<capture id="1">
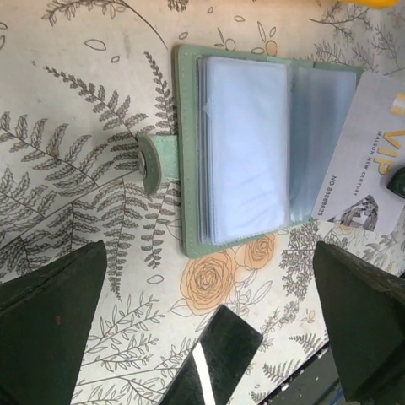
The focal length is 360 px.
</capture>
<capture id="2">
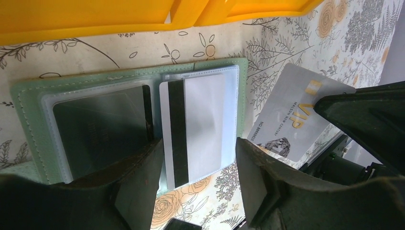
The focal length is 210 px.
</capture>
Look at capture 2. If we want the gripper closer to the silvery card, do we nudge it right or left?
right

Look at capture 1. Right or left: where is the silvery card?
right

